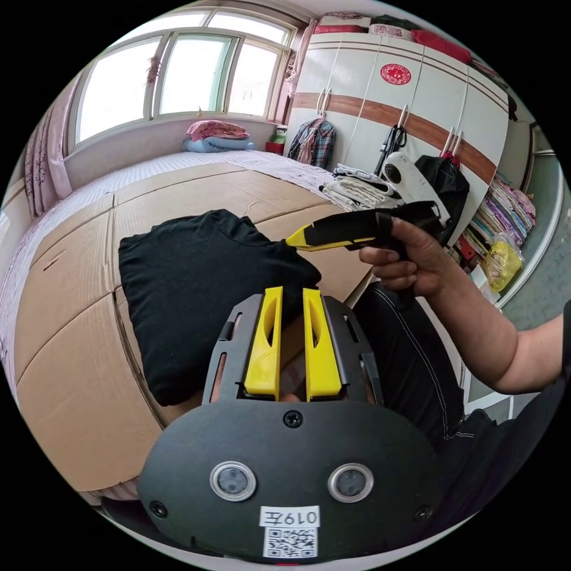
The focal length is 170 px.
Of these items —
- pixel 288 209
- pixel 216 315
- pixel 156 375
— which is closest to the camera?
pixel 156 375

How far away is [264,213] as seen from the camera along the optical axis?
0.50 metres

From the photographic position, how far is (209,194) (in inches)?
21.70

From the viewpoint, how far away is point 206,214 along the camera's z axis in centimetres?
37.7

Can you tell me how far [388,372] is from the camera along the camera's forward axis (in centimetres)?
31.2

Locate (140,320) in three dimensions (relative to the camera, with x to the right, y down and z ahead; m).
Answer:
(-0.219, 0.047, 0.188)

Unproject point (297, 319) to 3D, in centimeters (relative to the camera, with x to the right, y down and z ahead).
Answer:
(1.7, 4.9, 27.7)

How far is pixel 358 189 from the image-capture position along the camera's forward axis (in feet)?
2.29

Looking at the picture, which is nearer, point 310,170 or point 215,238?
point 215,238

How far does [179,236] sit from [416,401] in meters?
0.64

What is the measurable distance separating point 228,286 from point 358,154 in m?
2.52

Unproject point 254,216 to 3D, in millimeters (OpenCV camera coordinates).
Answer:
(-99, -219, 471)

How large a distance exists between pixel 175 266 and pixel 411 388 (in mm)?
544

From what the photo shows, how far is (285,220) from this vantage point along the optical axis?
488 mm

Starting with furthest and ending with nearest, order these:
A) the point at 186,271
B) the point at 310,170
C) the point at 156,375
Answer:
1. the point at 310,170
2. the point at 186,271
3. the point at 156,375

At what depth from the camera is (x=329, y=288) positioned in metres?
0.34

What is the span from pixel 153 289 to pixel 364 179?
90.4 centimetres

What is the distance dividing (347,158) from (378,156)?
0.44m

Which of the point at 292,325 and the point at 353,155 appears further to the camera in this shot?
the point at 353,155

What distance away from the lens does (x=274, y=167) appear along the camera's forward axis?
1.13m

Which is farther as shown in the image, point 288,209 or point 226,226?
point 288,209

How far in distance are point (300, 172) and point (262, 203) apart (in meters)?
0.87

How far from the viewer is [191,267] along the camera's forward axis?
27.4 centimetres
